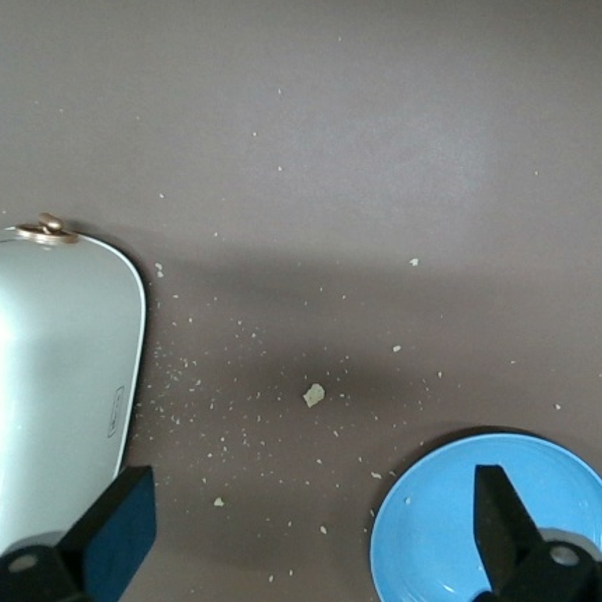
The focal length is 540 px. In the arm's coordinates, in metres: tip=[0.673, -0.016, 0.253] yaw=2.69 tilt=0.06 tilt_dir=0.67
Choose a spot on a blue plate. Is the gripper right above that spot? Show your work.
Blue plate: pixel (424, 559)
Where the gripper would land: (346, 303)
Error right in the image ≈ 0.060 m
Error up in the image ≈ -0.212 m
Image right, in the arm's axes = (cos(yaw), sin(yaw)) = (cos(2.69), sin(2.69)) = (-0.900, 0.436)
Image up, in the arm's axes = (-sin(yaw), cos(yaw)) = (-0.436, -0.900)
Move = error right × image right + error up × image up = 0.060 × (-0.900, 0.436) + (-0.212) × (-0.436, -0.900) = (0.038, 0.217) m
New position = tip + move = (0.673, -0.016) + (0.038, 0.217) = (0.711, 0.201) m
Length of the move = √(0.038² + 0.217²) = 0.220 m
Lined up (within 0.02 m)? 0.220 ≥ 0.02, so no
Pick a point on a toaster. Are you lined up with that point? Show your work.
Toaster: pixel (20, 318)
Where the gripper would land: (346, 303)
Error right in the image ≈ -0.161 m
Error up in the image ≈ 0.024 m, after correcting for the viewing angle (in raw pixels, the point is below the landing spot)
Image right, in the arm's axes = (cos(yaw), sin(yaw)) = (cos(2.69), sin(2.69)) = (-0.900, 0.436)
Image up, in the arm's axes = (-sin(yaw), cos(yaw)) = (-0.436, -0.900)
Move = error right × image right + error up × image up = -0.161 × (-0.900, 0.436) + 0.024 × (-0.436, -0.900) = (0.134, -0.092) m
New position = tip + move = (0.673, -0.016) + (0.134, -0.092) = (0.807, -0.108) m
Length of the move = √(0.134² + (-0.092)²) = 0.163 m
Lined up (within 0.02 m)? 0.163 ≥ 0.02, so no
